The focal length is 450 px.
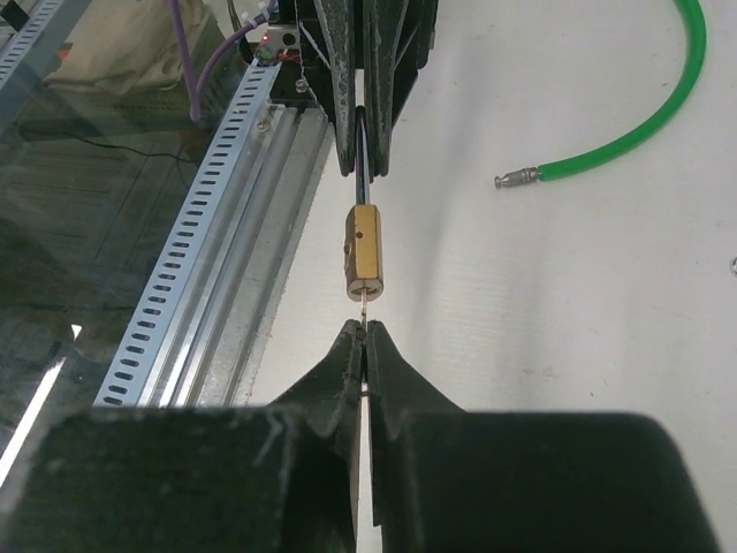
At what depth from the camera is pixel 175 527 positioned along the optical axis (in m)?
0.030

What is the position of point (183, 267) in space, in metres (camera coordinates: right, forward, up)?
(-0.161, 0.386, 0.010)

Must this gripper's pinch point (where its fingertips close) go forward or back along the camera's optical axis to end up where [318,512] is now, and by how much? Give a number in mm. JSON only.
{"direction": "back", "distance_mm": 99}

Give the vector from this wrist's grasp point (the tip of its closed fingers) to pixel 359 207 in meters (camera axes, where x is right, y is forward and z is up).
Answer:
(-0.002, 0.001, 0.042)

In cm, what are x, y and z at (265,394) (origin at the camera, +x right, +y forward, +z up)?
(-7.6, 32.3, -8.3)

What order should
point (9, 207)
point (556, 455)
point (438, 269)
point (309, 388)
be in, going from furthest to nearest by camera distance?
point (9, 207) → point (438, 269) → point (309, 388) → point (556, 455)

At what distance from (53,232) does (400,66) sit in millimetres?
427

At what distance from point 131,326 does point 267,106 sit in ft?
0.809

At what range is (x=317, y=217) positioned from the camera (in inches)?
14.91

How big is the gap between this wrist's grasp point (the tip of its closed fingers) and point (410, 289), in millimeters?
189

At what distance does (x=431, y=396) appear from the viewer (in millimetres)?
87

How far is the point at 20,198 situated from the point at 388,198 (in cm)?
42.7

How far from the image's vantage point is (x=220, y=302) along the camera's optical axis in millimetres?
366

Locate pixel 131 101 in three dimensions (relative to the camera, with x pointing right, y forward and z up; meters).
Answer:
(-0.427, 0.796, 0.318)

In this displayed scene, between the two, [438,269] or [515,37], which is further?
[515,37]

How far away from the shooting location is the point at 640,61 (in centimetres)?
38.3

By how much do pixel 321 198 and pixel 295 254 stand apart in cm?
5.5

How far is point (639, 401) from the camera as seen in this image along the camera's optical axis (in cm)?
27.6

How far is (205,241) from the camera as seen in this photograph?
394mm

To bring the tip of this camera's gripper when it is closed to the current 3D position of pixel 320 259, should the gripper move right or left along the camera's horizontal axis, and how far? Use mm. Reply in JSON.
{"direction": "left", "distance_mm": 38}

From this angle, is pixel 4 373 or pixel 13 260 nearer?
pixel 4 373

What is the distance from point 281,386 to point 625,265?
259 millimetres

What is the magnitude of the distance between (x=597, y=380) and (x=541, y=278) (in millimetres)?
78

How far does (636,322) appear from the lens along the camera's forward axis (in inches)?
11.65

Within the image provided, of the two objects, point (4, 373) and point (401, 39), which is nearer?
point (401, 39)

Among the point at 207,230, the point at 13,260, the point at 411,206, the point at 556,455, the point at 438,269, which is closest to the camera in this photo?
the point at 556,455

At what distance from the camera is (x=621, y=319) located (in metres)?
0.298
